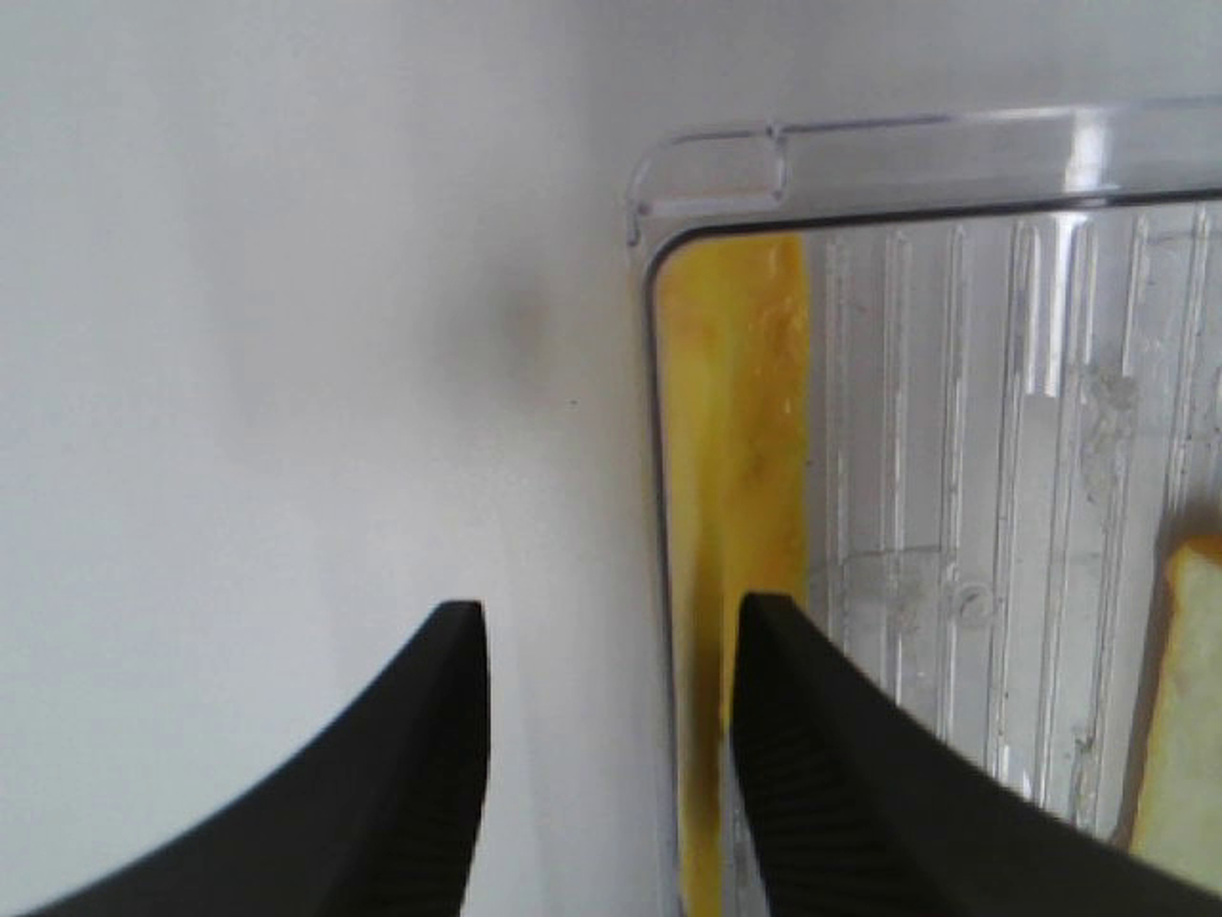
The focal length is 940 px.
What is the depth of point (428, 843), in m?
0.087
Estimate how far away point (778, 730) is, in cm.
9.9
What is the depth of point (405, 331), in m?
0.177
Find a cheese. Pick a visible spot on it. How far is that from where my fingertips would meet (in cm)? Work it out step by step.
Where the fingertips would meet: at (606, 664), depth ≈ 12.1 cm
Cheese: at (736, 478), depth ≈ 17.3 cm
Forward = object depth - fingertip depth = 17.3 - 12.1 = 5.2 cm
Right of the fingertips ≈ 2.4 cm
Down from the fingertips ≈ -2.0 cm
Total distance = √(forward² + right² + down²) = √(5.2² + 2.4² + (-2.0)²) = 6.1 cm
